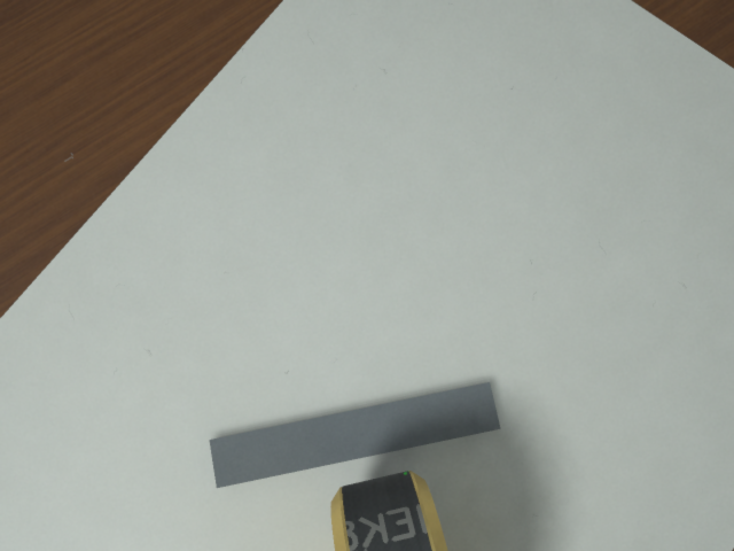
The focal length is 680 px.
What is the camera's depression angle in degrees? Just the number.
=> 79
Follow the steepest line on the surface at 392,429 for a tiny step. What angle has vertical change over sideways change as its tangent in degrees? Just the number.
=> 0
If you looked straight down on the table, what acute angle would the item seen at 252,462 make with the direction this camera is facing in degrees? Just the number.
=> 77
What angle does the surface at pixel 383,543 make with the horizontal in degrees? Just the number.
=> 39
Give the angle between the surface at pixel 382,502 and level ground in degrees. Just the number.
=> 61
